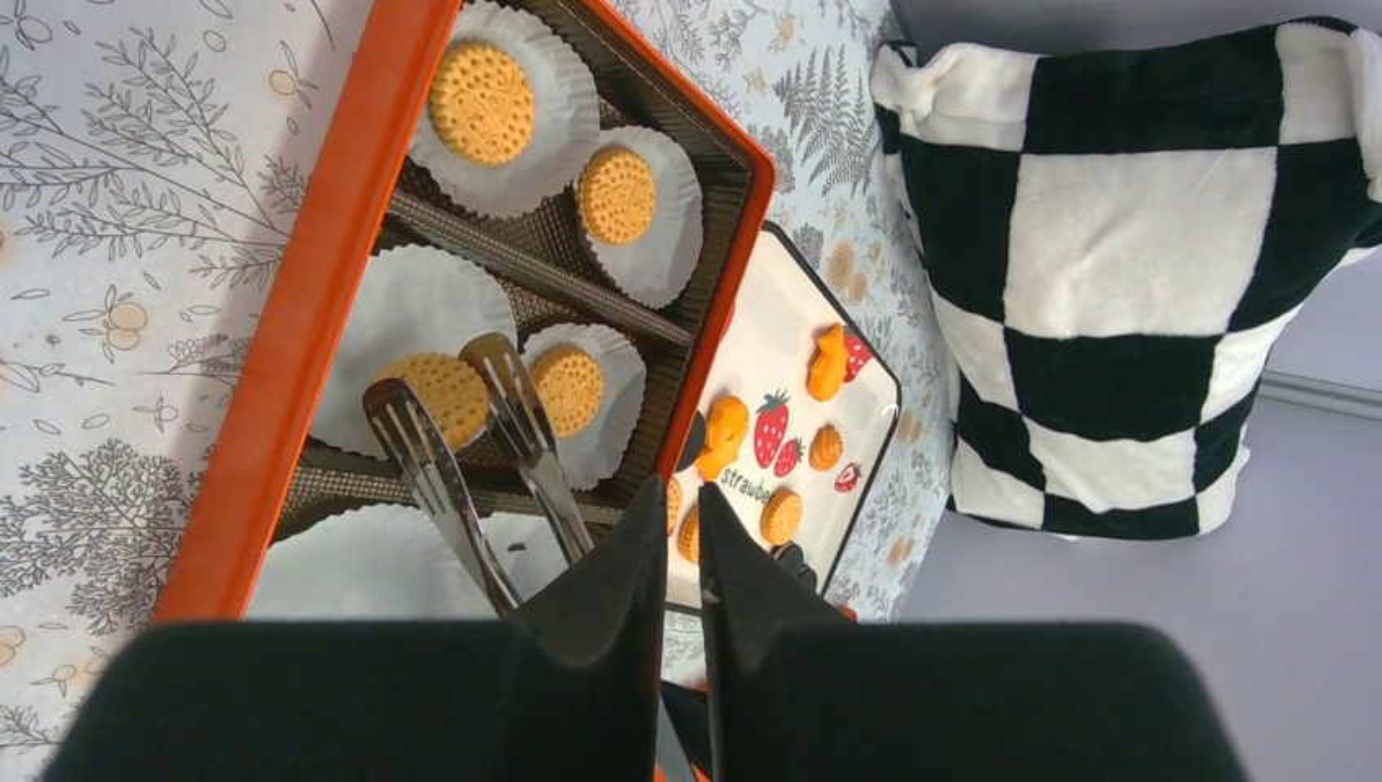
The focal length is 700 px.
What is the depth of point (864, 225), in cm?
59.0
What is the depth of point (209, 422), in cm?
26.1
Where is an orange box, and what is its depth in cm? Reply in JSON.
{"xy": [232, 522], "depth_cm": 24.0}
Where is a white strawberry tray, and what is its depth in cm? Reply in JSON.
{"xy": [789, 310], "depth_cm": 53.2}
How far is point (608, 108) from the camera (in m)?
0.348
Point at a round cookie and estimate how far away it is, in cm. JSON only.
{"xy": [616, 191], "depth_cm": 35.6}
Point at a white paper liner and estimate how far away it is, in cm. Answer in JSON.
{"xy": [501, 191], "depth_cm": 31.3}
